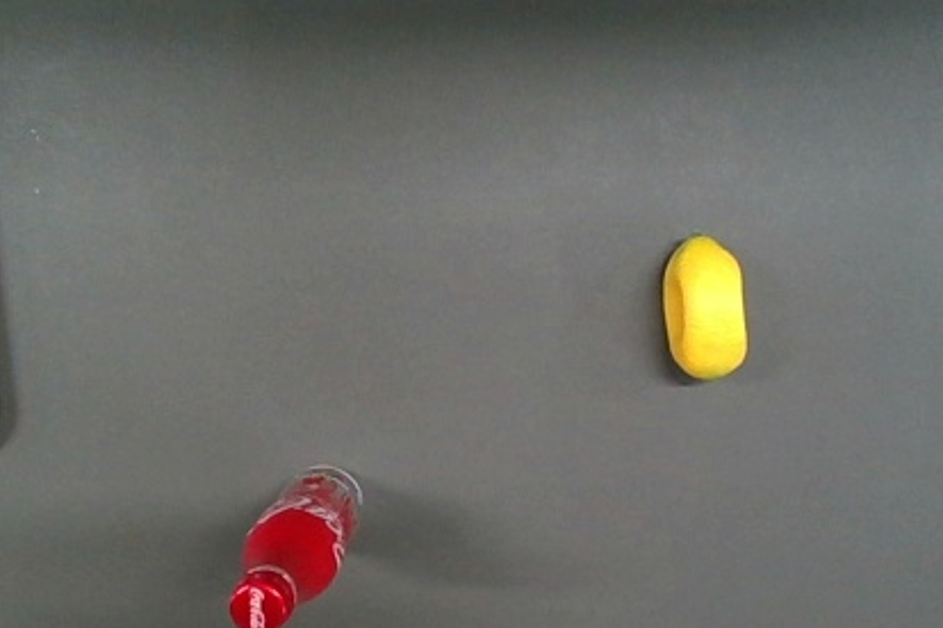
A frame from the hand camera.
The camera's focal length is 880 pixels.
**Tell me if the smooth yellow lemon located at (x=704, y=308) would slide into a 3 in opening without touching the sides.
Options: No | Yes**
Yes

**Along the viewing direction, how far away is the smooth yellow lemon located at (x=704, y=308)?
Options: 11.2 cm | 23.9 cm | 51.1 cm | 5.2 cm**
51.1 cm

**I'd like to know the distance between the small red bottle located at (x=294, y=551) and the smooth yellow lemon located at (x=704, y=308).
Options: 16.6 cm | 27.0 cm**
27.0 cm

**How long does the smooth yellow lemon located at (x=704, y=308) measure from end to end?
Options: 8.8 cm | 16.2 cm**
8.8 cm

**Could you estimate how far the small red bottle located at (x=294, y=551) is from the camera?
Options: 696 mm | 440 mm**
440 mm

